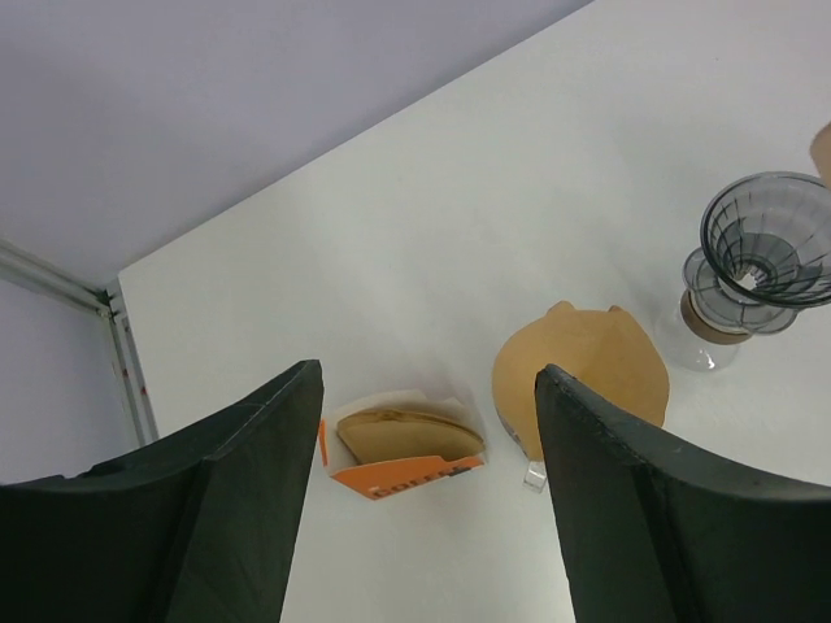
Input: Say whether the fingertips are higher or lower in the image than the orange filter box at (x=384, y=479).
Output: higher
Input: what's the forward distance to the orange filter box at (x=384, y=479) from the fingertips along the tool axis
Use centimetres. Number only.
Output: 10.5
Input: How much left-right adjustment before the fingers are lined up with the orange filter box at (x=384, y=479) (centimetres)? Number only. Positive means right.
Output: -3.7
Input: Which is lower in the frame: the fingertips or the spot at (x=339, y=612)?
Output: the spot at (x=339, y=612)
